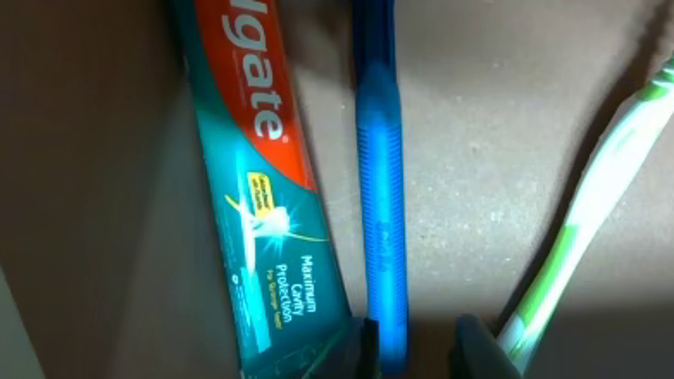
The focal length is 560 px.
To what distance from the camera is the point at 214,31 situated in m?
0.113

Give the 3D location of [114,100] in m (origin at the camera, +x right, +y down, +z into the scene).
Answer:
(-0.035, -0.014, 0.093)

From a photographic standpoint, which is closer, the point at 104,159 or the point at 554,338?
the point at 104,159

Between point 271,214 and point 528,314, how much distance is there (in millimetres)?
77

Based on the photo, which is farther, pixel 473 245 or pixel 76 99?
pixel 473 245

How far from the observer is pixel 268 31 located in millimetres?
117

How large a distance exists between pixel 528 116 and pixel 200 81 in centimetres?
7.9

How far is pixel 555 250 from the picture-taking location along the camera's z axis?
0.145 meters

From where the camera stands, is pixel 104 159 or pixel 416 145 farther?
pixel 416 145

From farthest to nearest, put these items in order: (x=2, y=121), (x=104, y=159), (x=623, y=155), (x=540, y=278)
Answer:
(x=540, y=278), (x=623, y=155), (x=104, y=159), (x=2, y=121)

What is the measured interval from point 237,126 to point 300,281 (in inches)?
1.85

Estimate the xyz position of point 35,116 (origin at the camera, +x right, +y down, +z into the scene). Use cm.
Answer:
(-3.6, -0.9, 7.2)

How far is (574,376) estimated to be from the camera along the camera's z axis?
170 millimetres

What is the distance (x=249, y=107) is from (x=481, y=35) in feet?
0.188

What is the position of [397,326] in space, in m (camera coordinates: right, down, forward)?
(0.016, 0.036, 0.151)

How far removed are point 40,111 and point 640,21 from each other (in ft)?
0.409

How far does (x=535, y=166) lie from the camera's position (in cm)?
14.2

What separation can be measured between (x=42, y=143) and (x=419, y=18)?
8.6 centimetres

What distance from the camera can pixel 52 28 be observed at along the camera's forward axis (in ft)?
0.252

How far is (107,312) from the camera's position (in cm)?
8.6

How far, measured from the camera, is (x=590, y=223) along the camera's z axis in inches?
5.46

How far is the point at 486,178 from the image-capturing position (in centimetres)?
14.5

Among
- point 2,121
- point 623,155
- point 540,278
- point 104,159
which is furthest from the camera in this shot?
point 540,278
